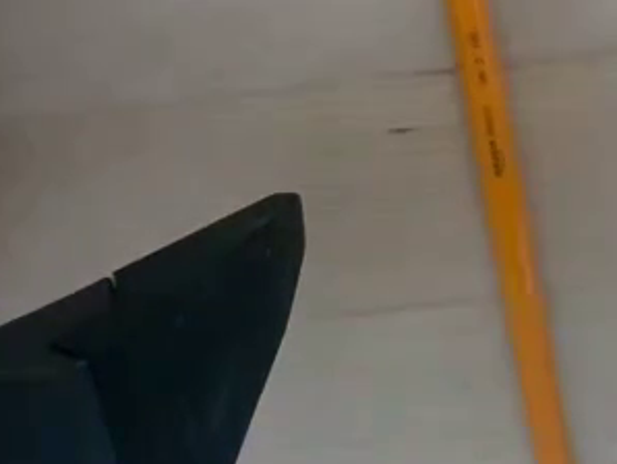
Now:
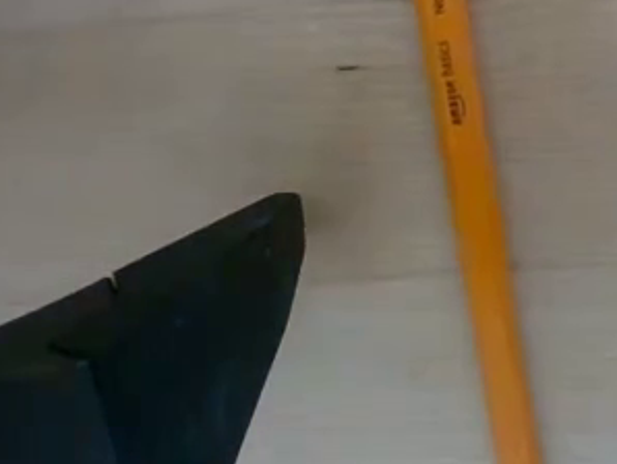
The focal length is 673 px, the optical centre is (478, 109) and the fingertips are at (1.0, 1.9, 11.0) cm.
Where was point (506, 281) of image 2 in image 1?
[540, 303]
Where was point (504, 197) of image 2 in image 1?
[537, 234]
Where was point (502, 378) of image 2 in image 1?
[539, 388]
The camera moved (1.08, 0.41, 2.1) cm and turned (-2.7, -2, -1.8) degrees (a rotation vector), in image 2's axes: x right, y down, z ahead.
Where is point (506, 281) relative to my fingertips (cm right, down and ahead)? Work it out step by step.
Match in image 1: (540, 303)
Lens distortion: small
With the camera's turn undone = (540, 303) rotated by (2.7, 2, 1.8) degrees = (557, 272)
Parallax in x = 557 - 506 = 51 px
Pixels from centre = 557 - 478 = 79 px
Depth = (focal length * move right - pixels from centre * move ahead) / parallax = (673 * 1.08 - 79 * 2.1) / 51 = (726.84 - 165.9) / 51 = 560.94 / 51 = 11.0 cm
Right of the camera = (x - centre x) * depth / focal length = (506 - 478) * 11.0 / 673 = 0.5 cm
Down from the camera = (y - centre y) * depth / focal length = (281 - 109) * 11.0 / 673 = 2.8 cm
From the fingertips = (right, down, depth) - fingertips = (0.5, 2.8, 11.0) - (1.0, 1.9, 11.0) = (-0.5, 0.9, 0.0) cm
If I closed now, would that point be between the fingertips? yes
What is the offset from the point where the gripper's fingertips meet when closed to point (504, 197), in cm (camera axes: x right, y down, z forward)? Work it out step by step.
Match in image 1: (537, 234)
Lens distortion: small
With the camera's turn undone = (537, 234) rotated by (2.7, 2, 1.8) degrees = (557, 204)
Parallax in x = 557 - 504 = 53 px
Pixels from centre = 557 - 478 = 79 px
Depth = (focal length * move right - pixels from centre * move ahead) / parallax = (673 * 1.08 - 79 * 2.1) / 53 = (726.84 - 165.9) / 53 = 560.94 / 53 = 10.6 cm
Right of the camera = (x - centre x) * depth / focal length = (504 - 478) * 10.6 / 673 = 0.4 cm
Down from the camera = (y - centre y) * depth / focal length = (197 - 109) * 10.6 / 673 = 1.4 cm
From the fingertips = (right, down, depth) - fingertips = (0.4, 1.4, 10.6) - (1.0, 1.9, 11.0) = (-0.6, -0.5, -0.4) cm
If I closed now, would that point be between the fingertips? yes
